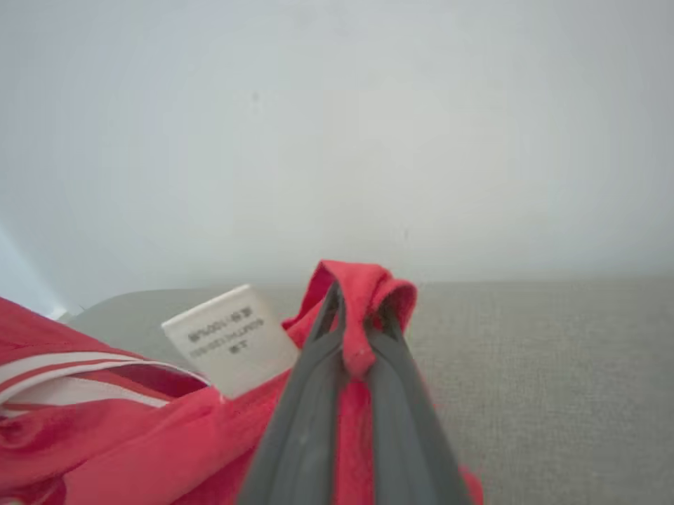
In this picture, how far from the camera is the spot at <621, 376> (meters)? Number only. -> 0.228
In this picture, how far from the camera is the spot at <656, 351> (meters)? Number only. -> 0.238
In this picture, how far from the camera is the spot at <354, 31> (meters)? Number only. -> 0.463
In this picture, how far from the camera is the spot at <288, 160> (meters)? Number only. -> 0.583
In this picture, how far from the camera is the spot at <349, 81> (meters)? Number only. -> 0.493
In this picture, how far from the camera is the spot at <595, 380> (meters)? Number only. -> 0.232
